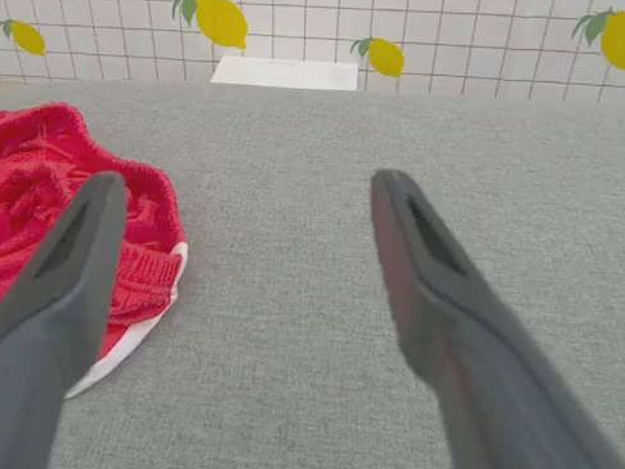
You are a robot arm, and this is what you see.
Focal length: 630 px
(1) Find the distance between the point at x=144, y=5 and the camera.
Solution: 93.3 centimetres
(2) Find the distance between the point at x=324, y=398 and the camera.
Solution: 26.6 centimetres
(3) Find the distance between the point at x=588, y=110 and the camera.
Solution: 45.7 centimetres
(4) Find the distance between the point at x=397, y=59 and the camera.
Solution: 96.7 centimetres
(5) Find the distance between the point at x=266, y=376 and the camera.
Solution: 27.1 centimetres
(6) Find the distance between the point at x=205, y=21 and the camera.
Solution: 94.5 centimetres
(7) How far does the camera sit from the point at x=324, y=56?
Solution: 97.2 centimetres
